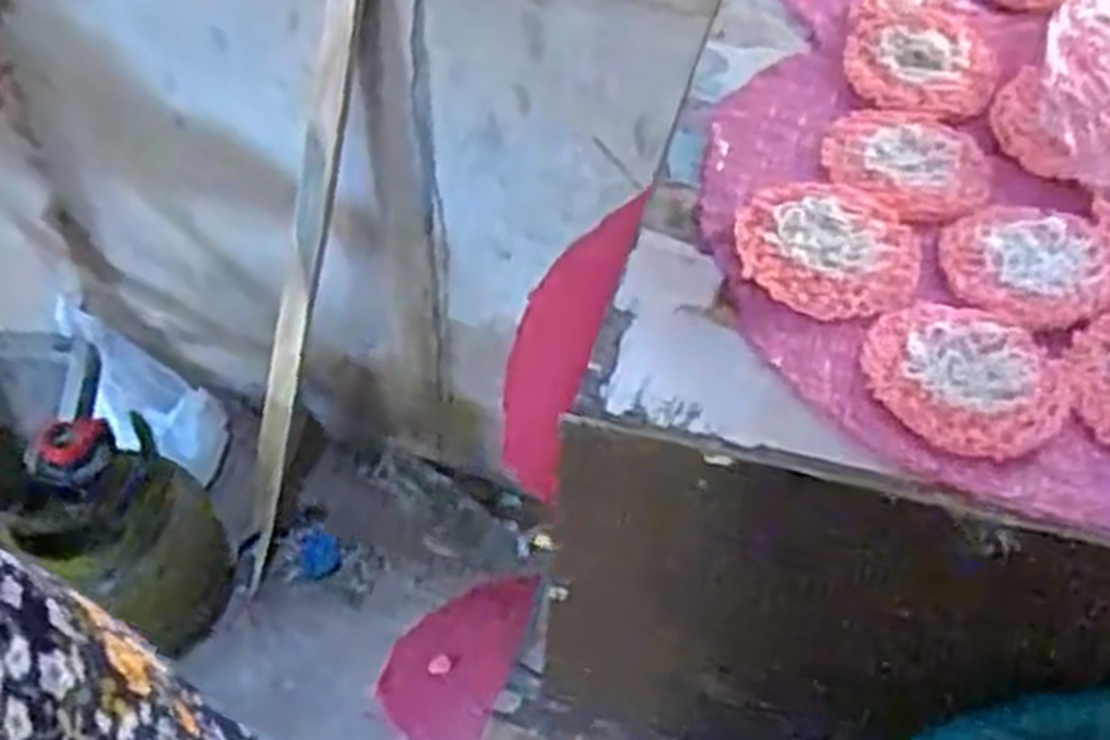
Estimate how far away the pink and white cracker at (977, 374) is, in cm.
48.0
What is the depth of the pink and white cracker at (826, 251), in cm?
52.9
